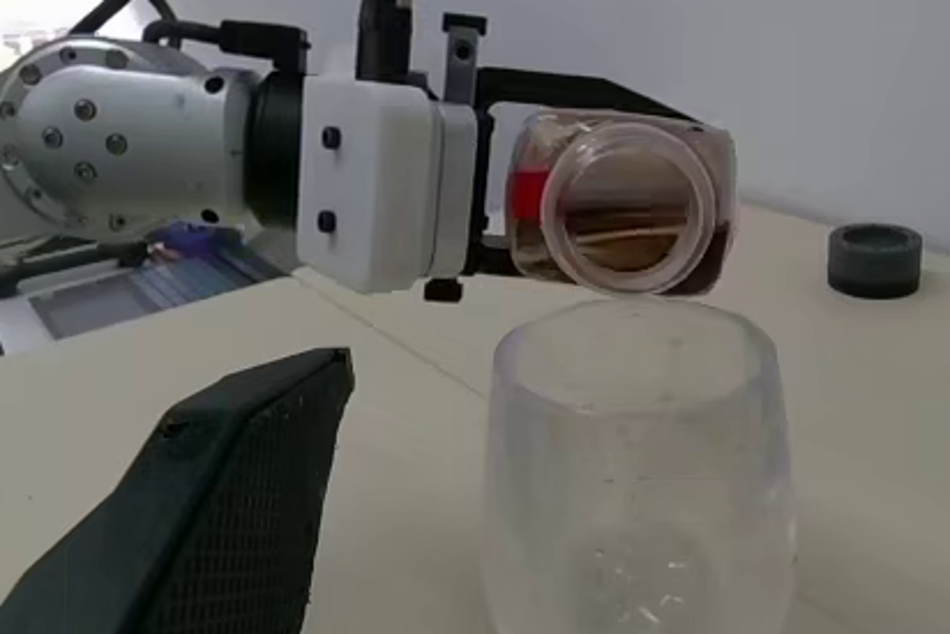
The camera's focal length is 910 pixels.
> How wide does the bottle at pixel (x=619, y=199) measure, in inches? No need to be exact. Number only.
2
